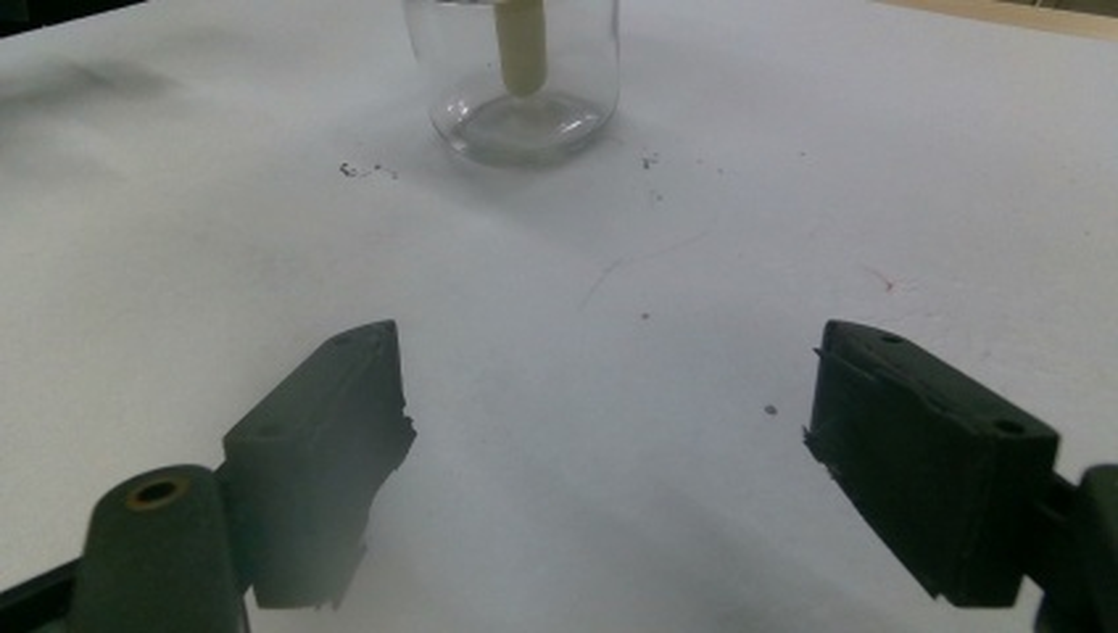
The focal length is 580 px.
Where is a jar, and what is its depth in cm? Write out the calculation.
Location: (520, 80)
Edges: (428, 81), (618, 81)
Apparent span = 618 - 428 = 190 px
True span ~ 7.8 cm
Depth = focal length * true span / apparent span = 580 * 7.8 / 190 = 23.8 cm
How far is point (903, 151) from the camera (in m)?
0.228
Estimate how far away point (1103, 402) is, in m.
0.144
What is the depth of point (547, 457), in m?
0.146
